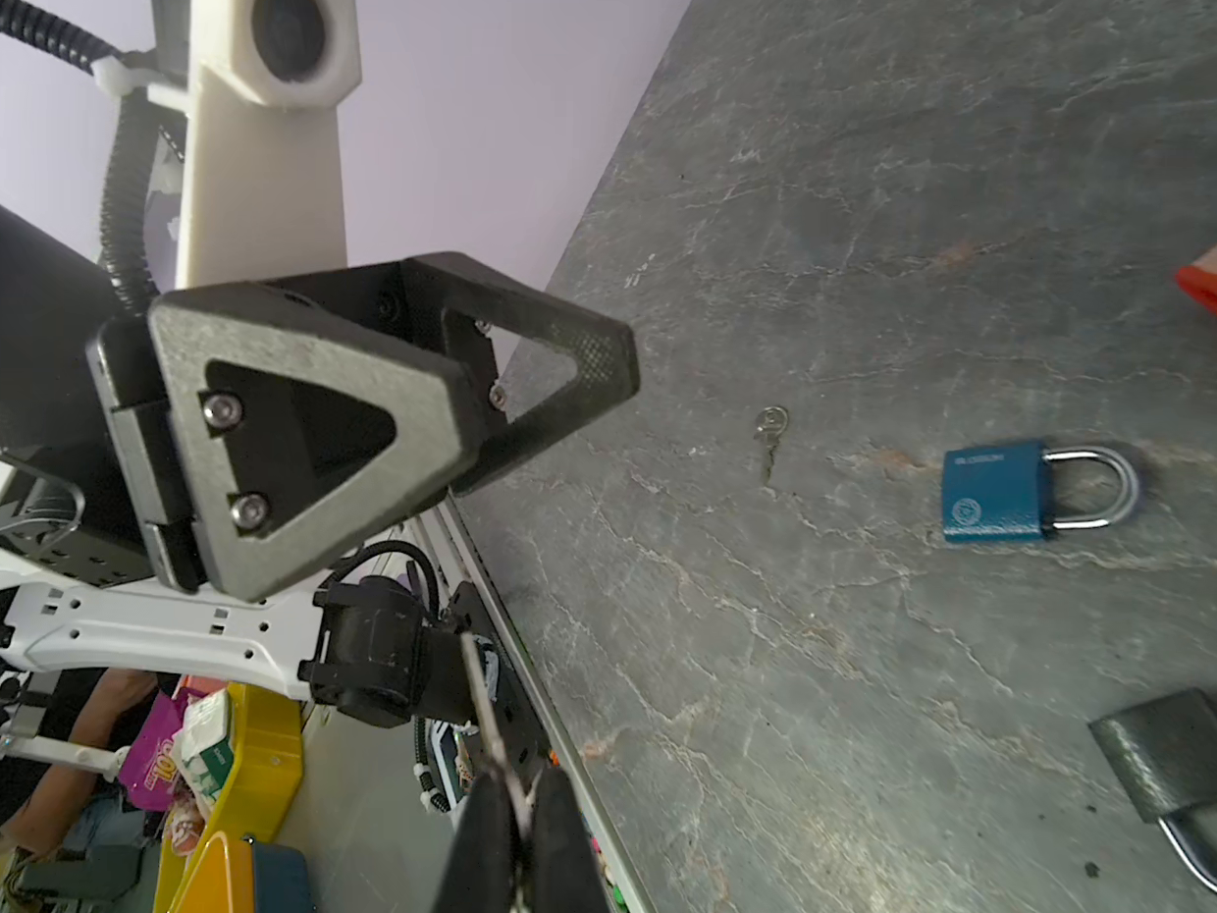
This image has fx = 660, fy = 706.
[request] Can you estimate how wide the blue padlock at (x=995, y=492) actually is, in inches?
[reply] 1.4 in.
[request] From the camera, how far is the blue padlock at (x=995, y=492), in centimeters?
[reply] 26.2 cm.
